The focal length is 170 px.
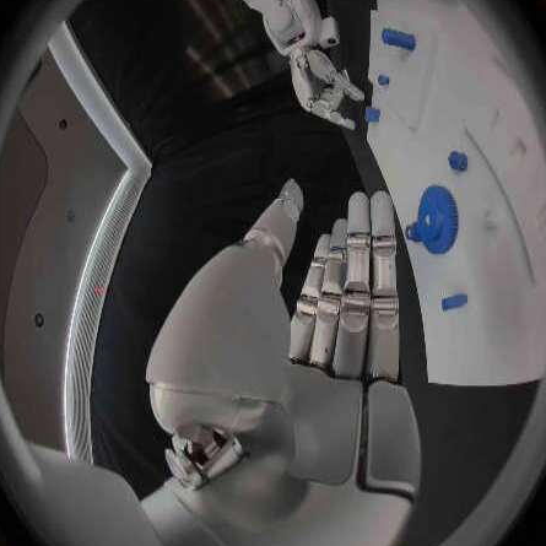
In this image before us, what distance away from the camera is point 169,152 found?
4.252 feet

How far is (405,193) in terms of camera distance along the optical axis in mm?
191

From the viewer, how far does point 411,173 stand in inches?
6.53

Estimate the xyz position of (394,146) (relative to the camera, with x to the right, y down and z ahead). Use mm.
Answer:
(194, -160, 195)

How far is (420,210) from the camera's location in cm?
14.3

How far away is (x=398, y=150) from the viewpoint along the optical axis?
18.7cm

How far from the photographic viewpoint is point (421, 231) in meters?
0.146

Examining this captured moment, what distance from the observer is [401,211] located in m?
0.209

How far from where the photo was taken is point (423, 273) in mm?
161

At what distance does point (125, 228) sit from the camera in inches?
37.10
